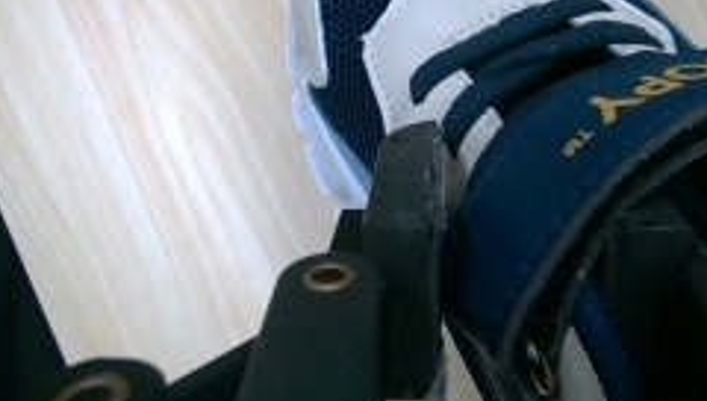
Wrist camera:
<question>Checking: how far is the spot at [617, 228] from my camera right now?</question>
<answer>approx. 7.1 centimetres</answer>
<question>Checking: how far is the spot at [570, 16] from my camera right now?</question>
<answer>approx. 10.5 centimetres</answer>
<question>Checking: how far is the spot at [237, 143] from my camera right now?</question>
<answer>approx. 21.2 centimetres</answer>
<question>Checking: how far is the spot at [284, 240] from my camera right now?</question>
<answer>approx. 20.4 centimetres</answer>
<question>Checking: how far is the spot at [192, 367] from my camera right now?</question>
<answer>approx. 20.1 centimetres</answer>
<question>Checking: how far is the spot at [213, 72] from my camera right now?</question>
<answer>approx. 21.7 centimetres</answer>
